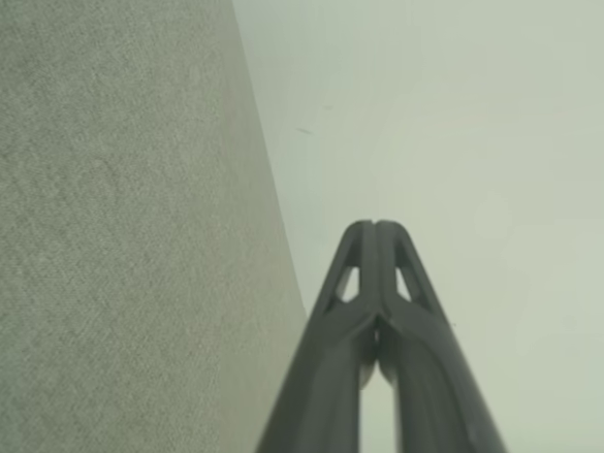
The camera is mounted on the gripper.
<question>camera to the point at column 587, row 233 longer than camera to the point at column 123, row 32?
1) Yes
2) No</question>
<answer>1)</answer>
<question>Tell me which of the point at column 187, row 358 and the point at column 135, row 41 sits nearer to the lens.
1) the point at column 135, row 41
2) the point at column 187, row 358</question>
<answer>1)</answer>
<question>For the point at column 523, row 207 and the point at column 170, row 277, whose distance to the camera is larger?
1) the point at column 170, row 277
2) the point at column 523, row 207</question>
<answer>2)</answer>
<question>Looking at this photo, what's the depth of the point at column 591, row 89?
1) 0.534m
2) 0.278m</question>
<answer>1)</answer>
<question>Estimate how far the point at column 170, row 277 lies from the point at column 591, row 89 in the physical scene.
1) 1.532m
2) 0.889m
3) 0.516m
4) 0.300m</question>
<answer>3)</answer>
